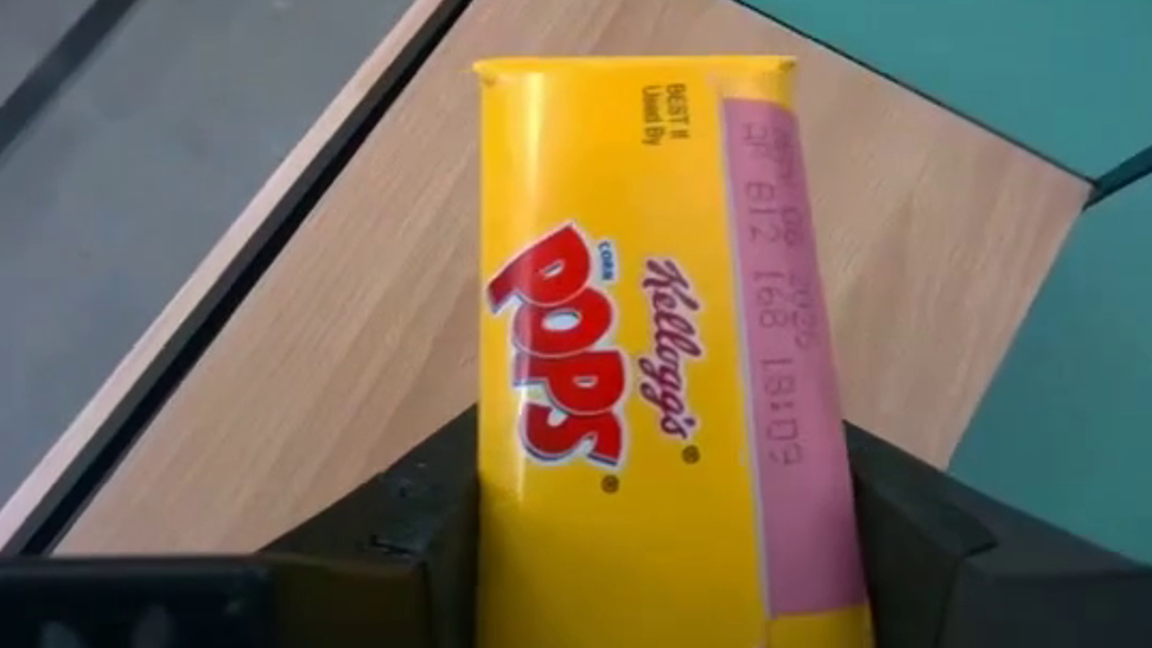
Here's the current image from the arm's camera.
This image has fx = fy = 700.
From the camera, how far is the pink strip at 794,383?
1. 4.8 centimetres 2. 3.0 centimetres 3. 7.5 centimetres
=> 3.
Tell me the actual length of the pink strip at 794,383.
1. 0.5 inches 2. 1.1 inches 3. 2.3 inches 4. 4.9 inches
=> 3.
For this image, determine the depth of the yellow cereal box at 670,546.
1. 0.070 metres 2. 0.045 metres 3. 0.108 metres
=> 1.
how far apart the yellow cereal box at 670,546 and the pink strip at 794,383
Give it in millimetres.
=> 22 millimetres
